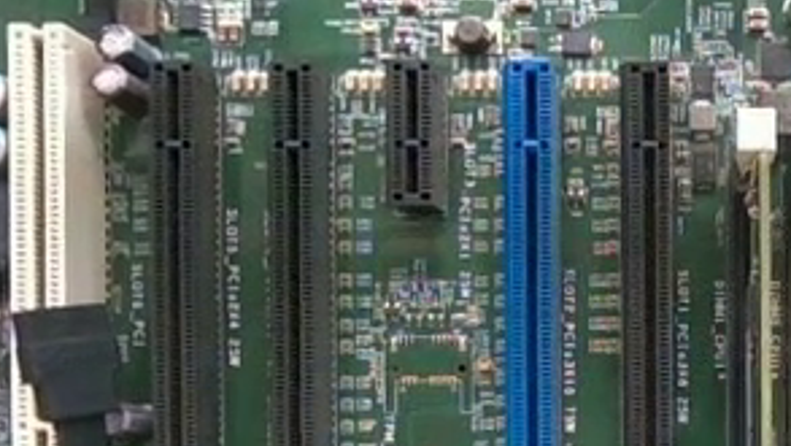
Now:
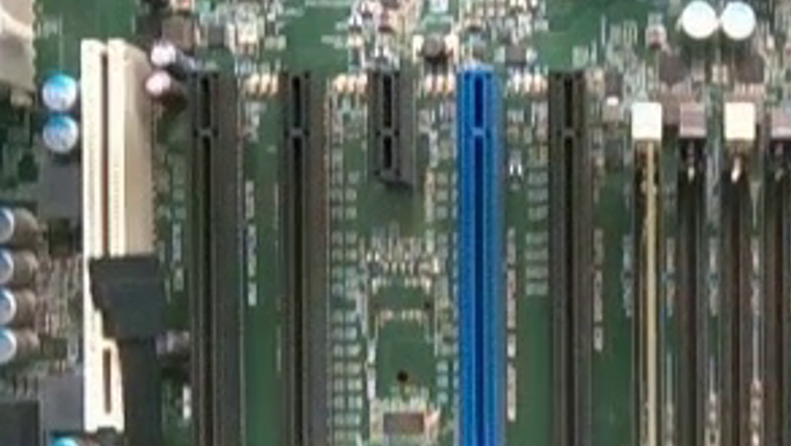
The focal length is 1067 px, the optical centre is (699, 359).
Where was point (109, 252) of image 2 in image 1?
[45, 301]
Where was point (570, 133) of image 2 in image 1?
[651, 144]
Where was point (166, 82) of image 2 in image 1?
[121, 78]
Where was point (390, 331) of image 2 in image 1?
[414, 400]
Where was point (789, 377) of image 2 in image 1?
out of view
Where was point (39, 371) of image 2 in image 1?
out of view
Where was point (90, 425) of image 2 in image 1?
out of view
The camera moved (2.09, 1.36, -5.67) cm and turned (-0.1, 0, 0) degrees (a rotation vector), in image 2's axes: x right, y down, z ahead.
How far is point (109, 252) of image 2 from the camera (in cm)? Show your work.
Match in image 1: (45, 301)
Lens distortion: too large to triangulate
Depth by eye: about 23.2 cm
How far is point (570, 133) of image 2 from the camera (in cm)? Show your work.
Match in image 1: (651, 144)
Lens distortion: small
Without the rotation = (651, 144) rotated by (0.1, 0, 0) degrees = (651, 142)
Parallax in x = 651 - 570 = 81 px
Pixels from centre = 651 - 699 = -48 px
Depth = (focal length * move right - pixels from centre * move ahead) / parallax = (1067 * 2.09 - (-48) * (-5.67)) / 81 = (2230.03 - 272.16) / 81 = 1957.87 / 81 = 24.2 cm
